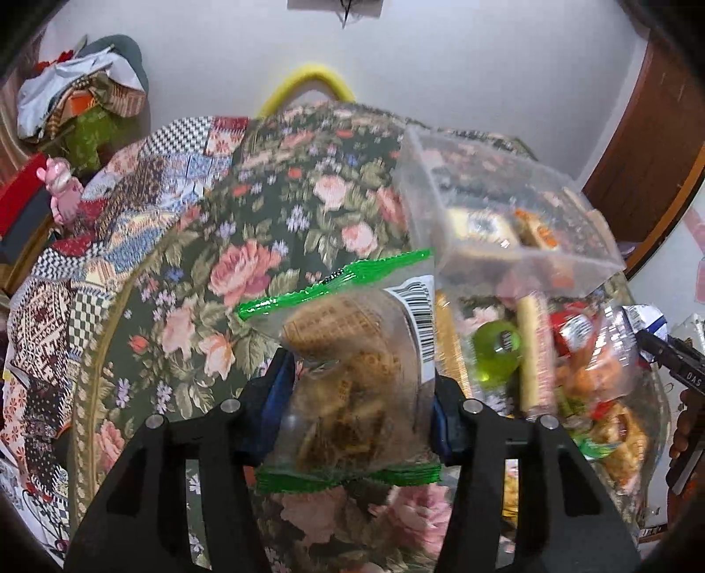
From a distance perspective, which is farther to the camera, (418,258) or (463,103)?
(463,103)

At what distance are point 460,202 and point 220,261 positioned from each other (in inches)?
10.53

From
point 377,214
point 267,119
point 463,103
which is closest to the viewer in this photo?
point 377,214

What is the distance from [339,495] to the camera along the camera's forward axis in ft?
0.42

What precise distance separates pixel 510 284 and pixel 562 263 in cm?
5.4

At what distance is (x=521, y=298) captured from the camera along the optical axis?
192 millimetres

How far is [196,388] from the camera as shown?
0.528 ft

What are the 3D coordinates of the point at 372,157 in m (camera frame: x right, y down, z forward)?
(0.025, -0.164, 0.321)

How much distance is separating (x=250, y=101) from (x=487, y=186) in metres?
1.27

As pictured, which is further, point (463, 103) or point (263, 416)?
point (463, 103)

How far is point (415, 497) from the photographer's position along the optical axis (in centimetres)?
12.7

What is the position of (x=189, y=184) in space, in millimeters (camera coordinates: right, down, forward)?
(-437, -267, 591)

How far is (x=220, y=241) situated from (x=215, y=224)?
0.04 m

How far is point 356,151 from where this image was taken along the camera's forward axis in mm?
323

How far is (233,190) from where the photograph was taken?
0.27 m

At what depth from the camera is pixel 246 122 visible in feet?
2.04

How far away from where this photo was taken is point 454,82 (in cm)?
105.3
